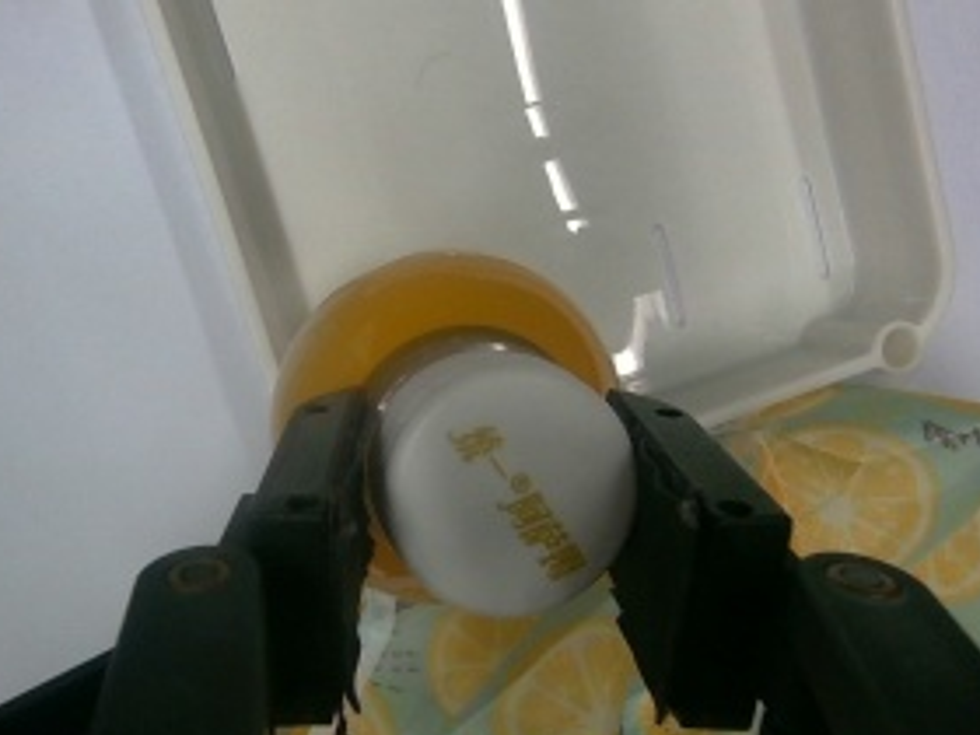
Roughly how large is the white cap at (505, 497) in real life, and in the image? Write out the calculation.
Actual size ~ 3.2 cm
Edges: (505, 351), (505, 614)
Apparent size = 614 - 351 = 263 px
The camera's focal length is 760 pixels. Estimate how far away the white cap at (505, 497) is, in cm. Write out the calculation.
Depth = focal length * actual size / apparent size = 760 * 3.2 / 263 = 9.2 cm
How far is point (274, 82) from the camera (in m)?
0.23
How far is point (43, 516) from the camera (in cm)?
24.2
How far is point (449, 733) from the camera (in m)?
0.18
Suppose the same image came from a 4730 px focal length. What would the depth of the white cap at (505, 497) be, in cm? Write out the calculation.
Depth = focal length * actual size / apparent size = 4730 * 3.2 / 263 = 57.6 cm
